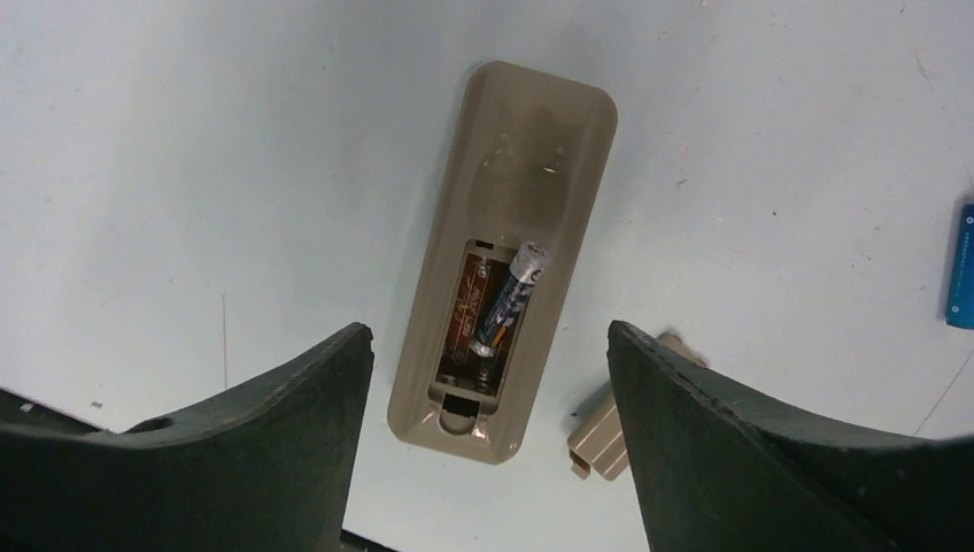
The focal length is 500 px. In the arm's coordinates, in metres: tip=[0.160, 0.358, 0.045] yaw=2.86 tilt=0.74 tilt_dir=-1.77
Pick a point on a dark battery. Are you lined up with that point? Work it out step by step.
Dark battery: at (509, 297)
Spot straight below the gripper: (492, 325)
Error right in the picture ≈ 0.006 m
Error up in the picture ≈ 0.010 m
Picture right, in the arm's axes = (cos(yaw), sin(yaw)) = (cos(2.86), sin(2.86)) = (-0.961, 0.278)
Picture up, in the arm's axes = (-sin(yaw), cos(yaw)) = (-0.278, -0.961)
Move = error right * picture right + error up * picture up = 0.006 * (-0.961, 0.278) + 0.010 * (-0.278, -0.961) = (-0.009, -0.008) m
New position = tip + move = (0.160, 0.358) + (-0.009, -0.008) = (0.151, 0.350) m
Distance to move = sqrt((-0.009)^2 + (-0.008)^2) = 0.012 m
Lined up (within 0.02 m)? 0.012 < 0.02, so yes
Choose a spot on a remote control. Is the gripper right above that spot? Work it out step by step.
Remote control: at (507, 242)
Spot straight below the gripper: (492, 325)
Error right in the picture ≈ 0.005 m
Error up in the picture ≈ 0.026 m
Picture right, in the arm's axes = (cos(yaw), sin(yaw)) = (cos(2.86), sin(2.86)) = (-0.961, 0.278)
Picture up, in the arm's axes = (-sin(yaw), cos(yaw)) = (-0.278, -0.961)
Move = error right * picture right + error up * picture up = 0.005 * (-0.961, 0.278) + 0.026 * (-0.278, -0.961) = (-0.012, -0.024) m
New position = tip + move = (0.160, 0.358) + (-0.012, -0.024) = (0.148, 0.334) m
Distance to move = sqrt((-0.012)^2 + (-0.024)^2) = 0.027 m
Lined up (within 0.02 m)? 0.027 >= 0.02, so no
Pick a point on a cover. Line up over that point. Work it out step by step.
Cover: at (601, 437)
Spot straight below the gripper: (492, 325)
Error right in the picture ≈ 0.039 m
Error up in the picture ≈ -0.046 m
Picture right, in the arm's axes = (cos(yaw), sin(yaw)) = (cos(2.86), sin(2.86)) = (-0.961, 0.278)
Picture up, in the arm's axes = (-sin(yaw), cos(yaw)) = (-0.278, -0.961)
Move = error right * picture right + error up * picture up = 0.039 * (-0.961, 0.278) + (-0.046) * (-0.278, -0.961) = (-0.025, 0.055) m
New position = tip + move = (0.160, 0.358) + (-0.025, 0.055) = (0.135, 0.413) m
Distance to move = sqrt((-0.025)^2 + 0.055^2) = 0.060 m
Lined up to begin with (within 0.02 m)? 0.060 >= 0.02, so no
